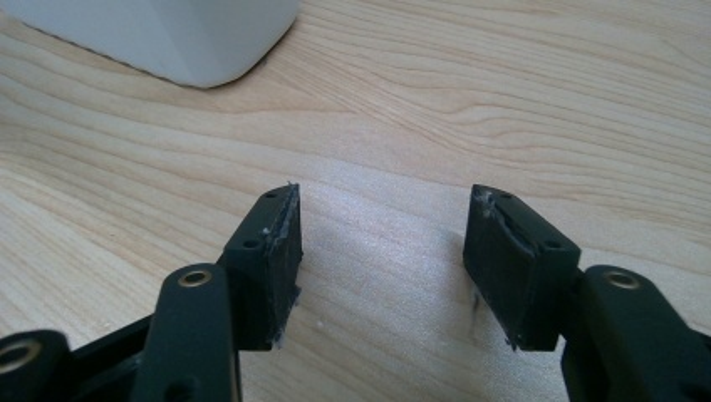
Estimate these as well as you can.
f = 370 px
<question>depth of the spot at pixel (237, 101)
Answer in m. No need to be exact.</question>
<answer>0.14 metres</answer>
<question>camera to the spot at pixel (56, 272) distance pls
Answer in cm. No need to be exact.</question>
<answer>11 centimetres</answer>
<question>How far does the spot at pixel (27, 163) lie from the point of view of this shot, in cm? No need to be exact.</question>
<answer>13 centimetres</answer>
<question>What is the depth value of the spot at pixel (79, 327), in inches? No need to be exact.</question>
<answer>4 inches</answer>
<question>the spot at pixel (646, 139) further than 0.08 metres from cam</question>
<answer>yes</answer>
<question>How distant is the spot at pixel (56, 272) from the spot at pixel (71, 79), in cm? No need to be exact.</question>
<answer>9 centimetres</answer>
